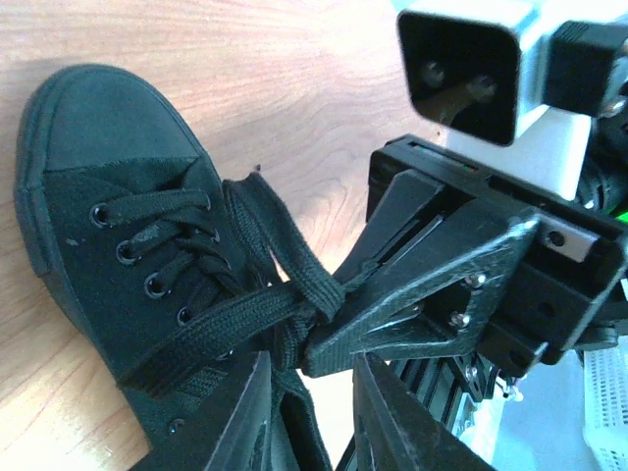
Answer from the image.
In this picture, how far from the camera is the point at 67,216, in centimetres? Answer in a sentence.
Looking through the camera, the point at 67,216 is about 14.0 cm away.

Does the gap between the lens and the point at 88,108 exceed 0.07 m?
Yep.

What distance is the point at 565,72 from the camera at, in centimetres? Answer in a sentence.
Looking through the camera, the point at 565,72 is about 10.0 cm away.

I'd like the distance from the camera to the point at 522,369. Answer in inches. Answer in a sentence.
In this image, the depth of the point at 522,369 is roughly 5.8 in.

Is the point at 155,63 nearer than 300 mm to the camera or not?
Yep.

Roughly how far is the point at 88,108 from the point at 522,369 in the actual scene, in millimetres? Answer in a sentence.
The point at 88,108 and the point at 522,369 sit about 202 mm from each other.

